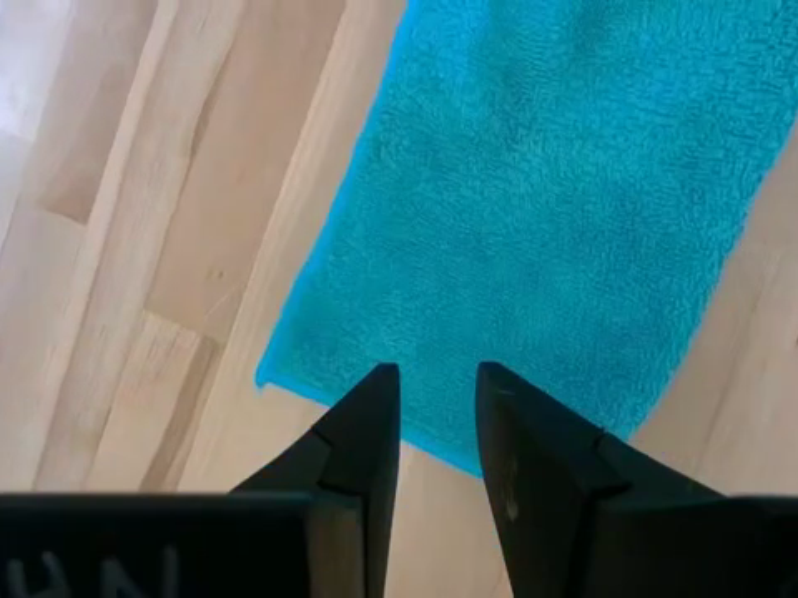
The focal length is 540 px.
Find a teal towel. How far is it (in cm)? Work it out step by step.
Location: (579, 123)
Edges: (371, 116), (722, 263)
Size in the image = sqrt((722 - 371)^2 + (263 - 116)^2) = 381 px
Physical size: about 14.1 cm
Distance = focal length * physical size / size in the image = 540 * 14.1 / 381 = 20.0 cm
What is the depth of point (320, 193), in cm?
22.7
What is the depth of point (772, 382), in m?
0.18
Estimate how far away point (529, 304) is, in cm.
20.1
